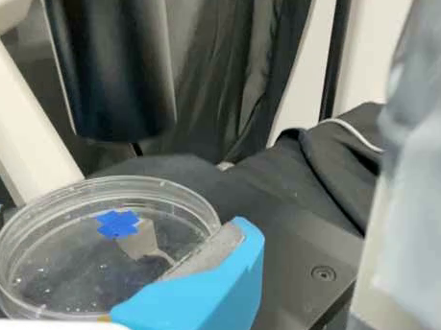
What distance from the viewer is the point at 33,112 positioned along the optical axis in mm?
316

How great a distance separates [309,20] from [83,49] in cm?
109.7

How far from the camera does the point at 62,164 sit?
1.016 feet

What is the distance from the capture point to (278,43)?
4.131 ft

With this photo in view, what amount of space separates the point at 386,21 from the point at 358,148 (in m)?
0.376

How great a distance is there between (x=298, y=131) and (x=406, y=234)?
2.668ft

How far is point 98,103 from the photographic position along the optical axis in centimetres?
17.6

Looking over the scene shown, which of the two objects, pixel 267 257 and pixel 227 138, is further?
pixel 227 138

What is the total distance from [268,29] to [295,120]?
0.286m

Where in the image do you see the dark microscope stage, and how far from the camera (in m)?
[303,238], 0.241 m

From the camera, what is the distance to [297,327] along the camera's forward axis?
0.615 feet

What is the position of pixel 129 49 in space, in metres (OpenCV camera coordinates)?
(-0.035, -0.045, 0.169)

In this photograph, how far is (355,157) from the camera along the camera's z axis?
77.4 cm

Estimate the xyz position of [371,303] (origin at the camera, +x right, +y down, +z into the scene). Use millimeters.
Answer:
(37, 34, 100)

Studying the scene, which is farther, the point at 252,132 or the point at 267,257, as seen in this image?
the point at 252,132

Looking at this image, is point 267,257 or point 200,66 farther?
point 200,66

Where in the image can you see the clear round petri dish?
(71,190)

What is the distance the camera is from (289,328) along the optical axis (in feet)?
0.614

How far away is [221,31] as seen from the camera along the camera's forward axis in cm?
113.7
